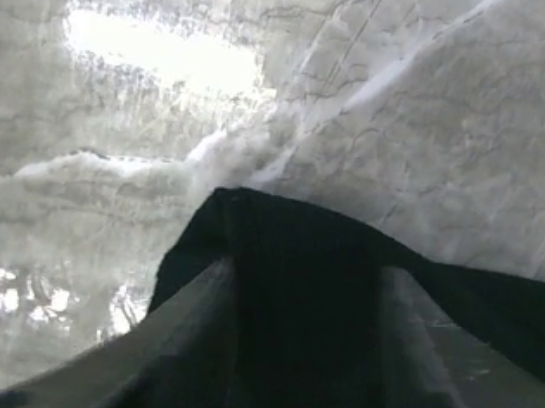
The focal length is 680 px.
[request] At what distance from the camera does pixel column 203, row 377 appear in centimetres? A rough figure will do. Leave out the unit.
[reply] 11
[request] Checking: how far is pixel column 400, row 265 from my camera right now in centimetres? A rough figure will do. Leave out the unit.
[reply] 17
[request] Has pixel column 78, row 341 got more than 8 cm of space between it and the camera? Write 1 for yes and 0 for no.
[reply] 1
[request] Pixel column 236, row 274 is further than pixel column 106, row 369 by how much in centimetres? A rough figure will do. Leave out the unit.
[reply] 8
